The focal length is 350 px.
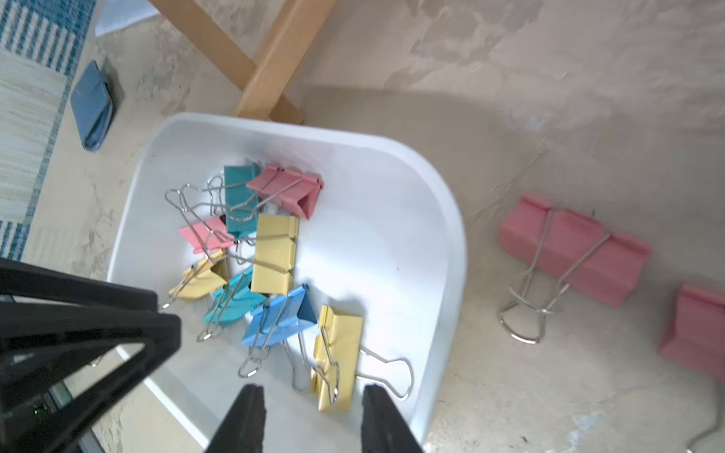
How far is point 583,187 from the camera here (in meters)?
0.179

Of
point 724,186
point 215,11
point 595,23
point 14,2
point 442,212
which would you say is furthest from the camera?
point 14,2

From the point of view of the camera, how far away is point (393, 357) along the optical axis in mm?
207

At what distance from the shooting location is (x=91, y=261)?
0.387m

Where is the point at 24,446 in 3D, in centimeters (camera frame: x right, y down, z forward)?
(-10.3, 6.3, 9.4)

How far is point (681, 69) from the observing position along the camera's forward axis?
0.554 ft

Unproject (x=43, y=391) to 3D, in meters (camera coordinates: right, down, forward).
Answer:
(-0.110, 0.053, 0.107)

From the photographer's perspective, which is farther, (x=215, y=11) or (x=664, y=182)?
(x=215, y=11)

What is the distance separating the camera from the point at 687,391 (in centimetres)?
15.7

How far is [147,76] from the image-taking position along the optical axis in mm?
384

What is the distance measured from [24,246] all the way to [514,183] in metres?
0.772

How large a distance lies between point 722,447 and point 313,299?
0.186 metres

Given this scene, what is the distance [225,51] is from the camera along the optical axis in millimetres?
211

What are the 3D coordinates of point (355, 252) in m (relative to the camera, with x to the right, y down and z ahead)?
(-0.007, 0.015, 0.226)

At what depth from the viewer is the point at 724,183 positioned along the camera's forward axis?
6.26 inches

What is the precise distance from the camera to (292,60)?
0.208 metres

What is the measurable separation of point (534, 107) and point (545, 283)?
0.083 m

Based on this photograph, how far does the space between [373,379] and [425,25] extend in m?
0.206

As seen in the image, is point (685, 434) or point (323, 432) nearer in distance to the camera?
point (685, 434)

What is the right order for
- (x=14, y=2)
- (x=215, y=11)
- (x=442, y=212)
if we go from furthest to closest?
1. (x=14, y=2)
2. (x=215, y=11)
3. (x=442, y=212)

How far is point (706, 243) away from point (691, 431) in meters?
0.067

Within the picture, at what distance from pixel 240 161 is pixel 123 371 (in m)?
0.181

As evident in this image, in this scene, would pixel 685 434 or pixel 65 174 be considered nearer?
pixel 685 434
